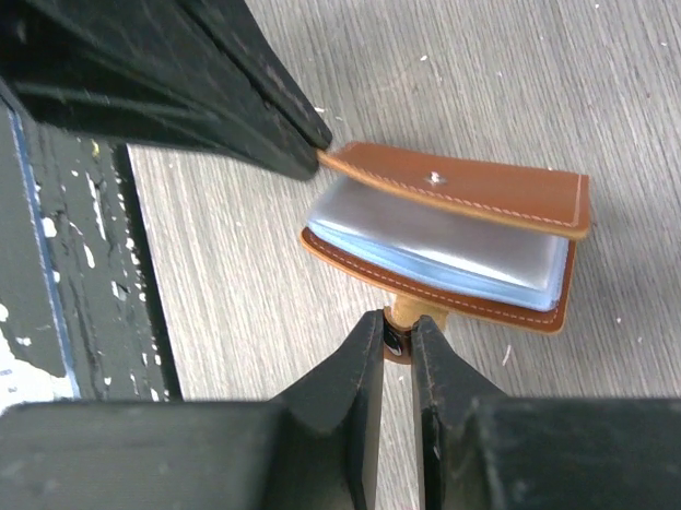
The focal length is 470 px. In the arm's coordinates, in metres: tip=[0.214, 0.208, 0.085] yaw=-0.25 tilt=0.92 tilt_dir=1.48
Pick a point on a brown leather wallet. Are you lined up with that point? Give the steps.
Brown leather wallet: at (535, 199)
Spot straight below the gripper: (397, 324)
Offset right in the picture ≈ 0.043 m
Offset up in the picture ≈ 0.039 m
Picture right, in the arm's axes = (cos(yaw), sin(yaw)) = (cos(-0.25), sin(-0.25)) = (0.969, -0.247)
Picture up, in the arm's axes = (-sin(yaw), cos(yaw)) = (0.247, 0.969)
Move = offset right * picture right + offset up * picture up = 0.043 * (0.969, -0.247) + 0.039 * (0.247, 0.969) = (0.051, 0.027) m
New position = tip + move = (0.214, 0.208) + (0.051, 0.027) = (0.265, 0.235) m
Length of the move = sqrt(0.051^2 + 0.027^2) = 0.058 m
Lined up (within 0.02 m)? 0.058 >= 0.02, so no
